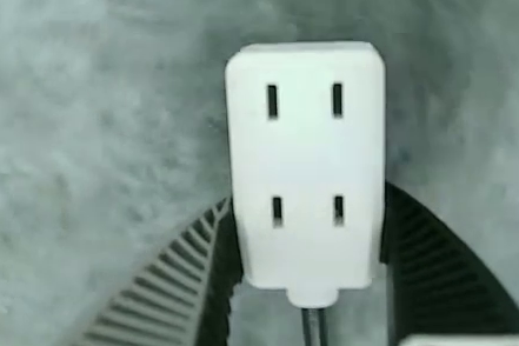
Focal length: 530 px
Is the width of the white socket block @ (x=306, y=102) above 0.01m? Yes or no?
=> Yes.
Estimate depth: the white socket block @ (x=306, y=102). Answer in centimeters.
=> 9.1cm.
